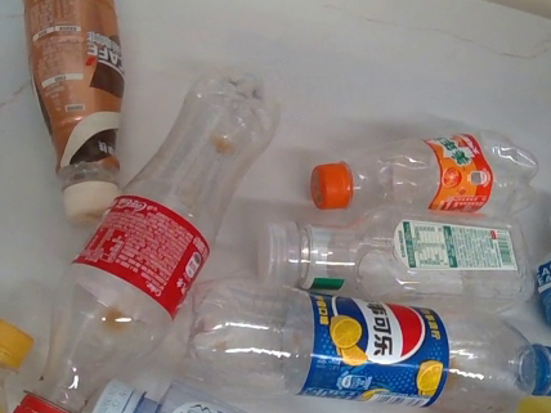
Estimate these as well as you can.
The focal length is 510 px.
the point at (37, 151) distance to camera (mm): 322
farther target (the point at (529, 170), the point at (265, 385)): point at (529, 170)
farther item, the point at (428, 212) vs the point at (256, 341): point at (428, 212)
depth to the point at (17, 354) (mm): 233
range the point at (359, 292) to the point at (17, 354) (mm): 186
straight-line distance the point at (529, 170) to the point at (428, 212) (mm): 95
